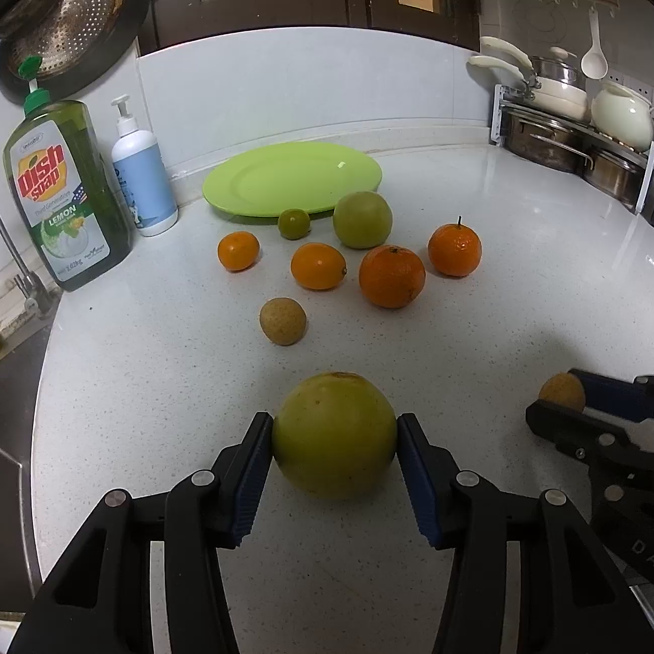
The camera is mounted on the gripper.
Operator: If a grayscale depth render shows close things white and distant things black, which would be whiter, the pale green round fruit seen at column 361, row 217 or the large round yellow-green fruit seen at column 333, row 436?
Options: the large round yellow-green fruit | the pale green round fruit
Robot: the large round yellow-green fruit
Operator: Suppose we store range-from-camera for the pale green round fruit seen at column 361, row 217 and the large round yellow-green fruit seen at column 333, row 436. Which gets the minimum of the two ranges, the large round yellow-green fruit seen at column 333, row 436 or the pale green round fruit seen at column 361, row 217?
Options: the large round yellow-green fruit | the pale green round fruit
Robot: the large round yellow-green fruit
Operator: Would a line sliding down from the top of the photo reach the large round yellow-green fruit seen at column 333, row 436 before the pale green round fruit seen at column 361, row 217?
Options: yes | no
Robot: no
